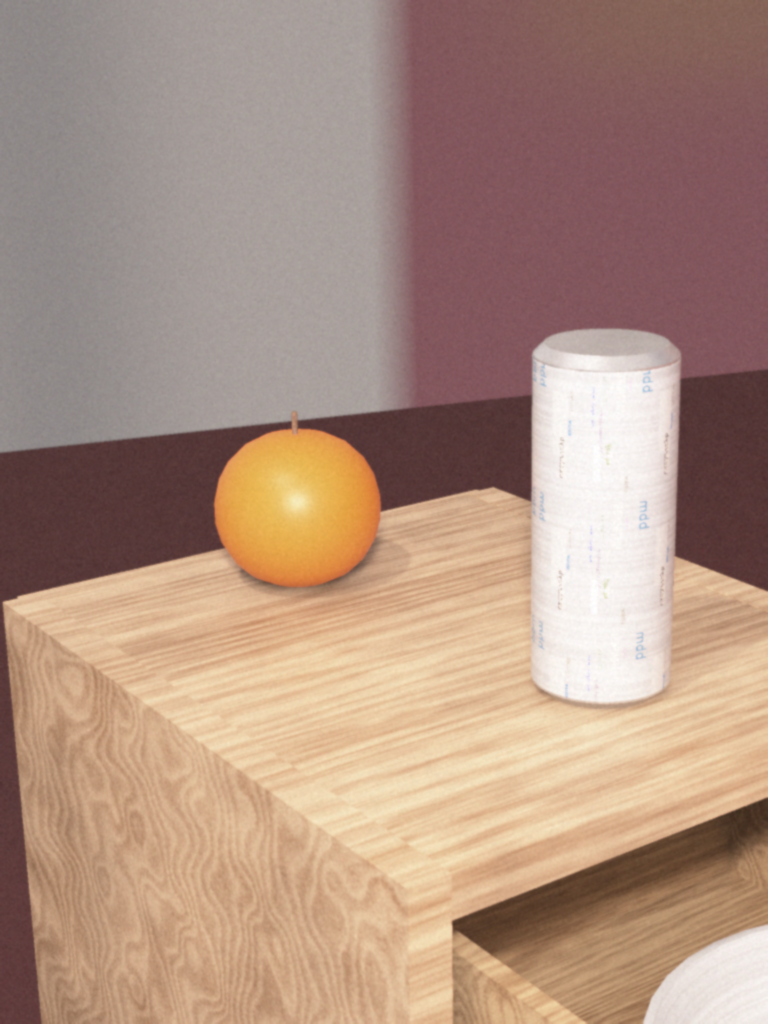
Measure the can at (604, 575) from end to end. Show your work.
Actual span: about 13.9 cm
Edge pixels: (604, 708), (606, 329)
Span in the image = sqrt((606 - 604)^2 + (708 - 329)^2) = 379 px
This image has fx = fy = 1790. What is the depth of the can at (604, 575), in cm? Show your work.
Depth = focal length * actual span / span in the image = 1790 * 13.9 / 379 = 65.6 cm
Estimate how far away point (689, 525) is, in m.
4.468
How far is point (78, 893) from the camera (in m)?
0.775
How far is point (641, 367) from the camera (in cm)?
62.2
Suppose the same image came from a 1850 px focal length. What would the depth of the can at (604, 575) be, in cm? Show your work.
Depth = focal length * actual span / span in the image = 1850 * 13.9 / 379 = 67.8 cm
